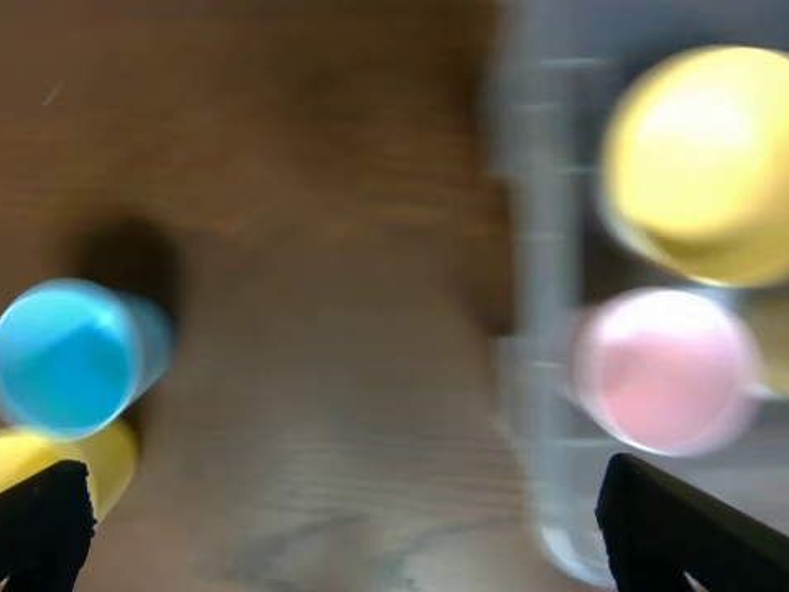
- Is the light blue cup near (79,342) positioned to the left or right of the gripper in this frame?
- Left
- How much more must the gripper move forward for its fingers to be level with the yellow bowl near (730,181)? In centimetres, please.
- 23.6 centimetres
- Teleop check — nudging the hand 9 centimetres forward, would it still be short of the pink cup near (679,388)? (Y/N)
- Y
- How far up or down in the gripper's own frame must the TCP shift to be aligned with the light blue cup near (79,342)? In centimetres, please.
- 9.1 centimetres down
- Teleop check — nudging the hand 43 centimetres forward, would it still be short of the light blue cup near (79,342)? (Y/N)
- N
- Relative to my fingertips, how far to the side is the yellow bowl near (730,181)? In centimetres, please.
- 23.1 centimetres to the right
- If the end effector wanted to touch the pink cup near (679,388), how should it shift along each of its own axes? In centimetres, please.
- 15.4 centimetres to the right; 6.8 centimetres down; 12.3 centimetres forward
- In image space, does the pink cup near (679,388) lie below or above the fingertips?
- Above
